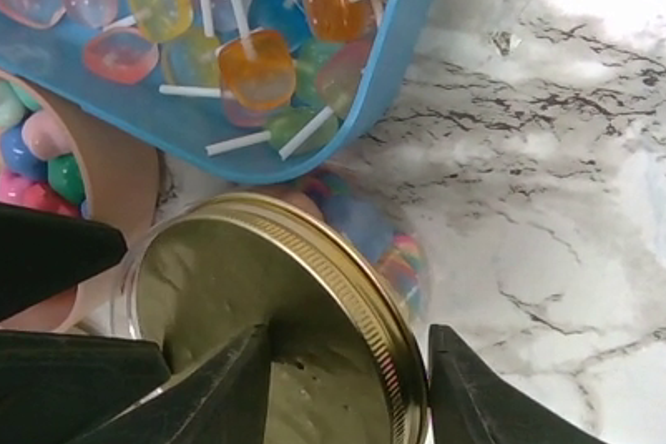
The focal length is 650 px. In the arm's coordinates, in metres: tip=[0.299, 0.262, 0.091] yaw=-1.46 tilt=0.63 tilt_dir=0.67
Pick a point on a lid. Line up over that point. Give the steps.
Lid: at (337, 403)
Going straight down, the gripper lands at: (348, 342)
Gap right in the image ≈ 0.001 m
Gap up in the image ≈ -0.010 m
Image right, in the arm's axes = (cos(yaw), sin(yaw)) = (cos(-1.46), sin(-1.46)) = (0.111, -0.994)
Image up, in the arm's axes = (-sin(yaw), cos(yaw)) = (0.994, 0.111)
Move = gap right * image right + gap up * image up = 0.001 * (0.111, -0.994) + (-0.010) * (0.994, 0.111) = (-0.010, -0.002) m
New position = tip + move = (0.299, 0.262) + (-0.010, -0.002) = (0.289, 0.260) m
Length of the move = sqrt((-0.010)^2 + (-0.002)^2) = 0.010 m
Lined up before the move (within 0.02 m)? 0.010 < 0.02, so yes
